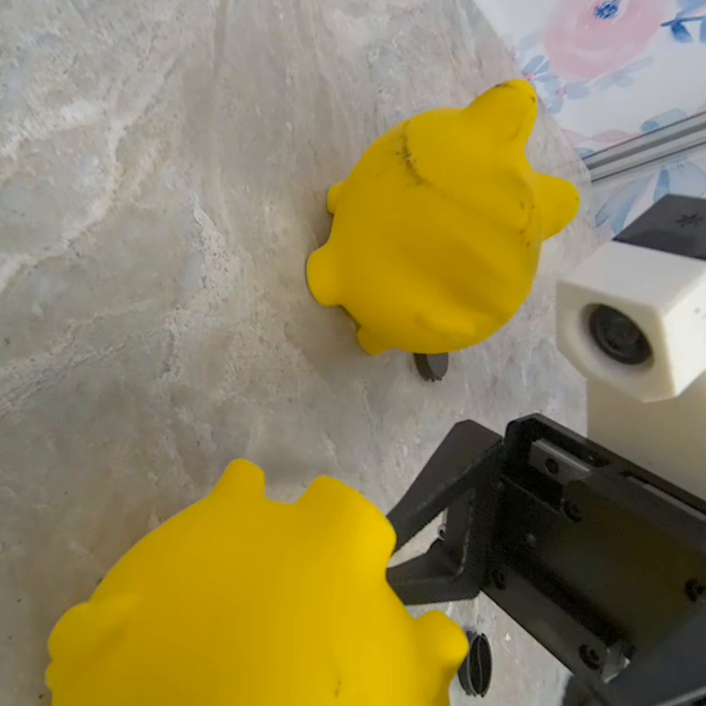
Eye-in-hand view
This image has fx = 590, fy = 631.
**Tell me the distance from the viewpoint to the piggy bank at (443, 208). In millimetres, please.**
254

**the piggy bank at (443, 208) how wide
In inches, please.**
5.2

